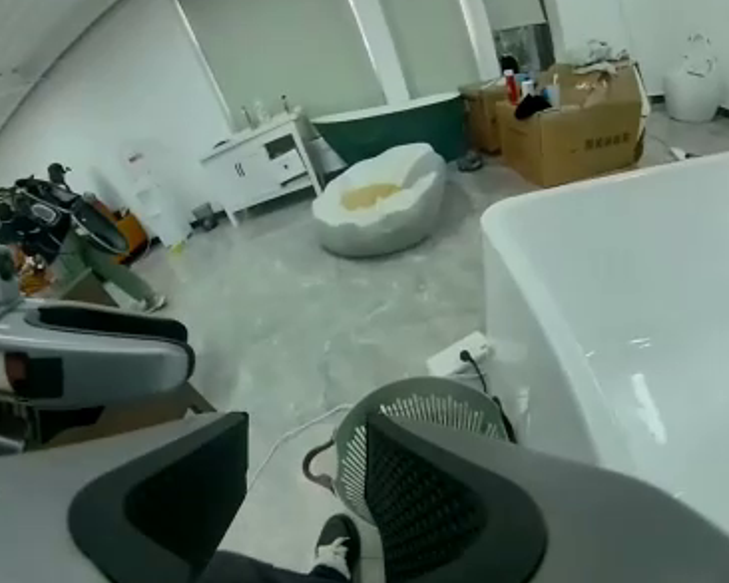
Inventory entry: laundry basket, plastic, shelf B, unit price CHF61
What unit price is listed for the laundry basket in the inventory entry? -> CHF61 per basket
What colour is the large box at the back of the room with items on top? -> The large box is brown.
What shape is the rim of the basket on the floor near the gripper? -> The rim of the basket is round.
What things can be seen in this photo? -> There is a basket with slotted sides, a white tub, a power strip, a cardboard box, a white cabinet, a green bathtub, a rounded white seat or basin, and a shoe.
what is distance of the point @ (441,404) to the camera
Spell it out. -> sixty-nine centimetres
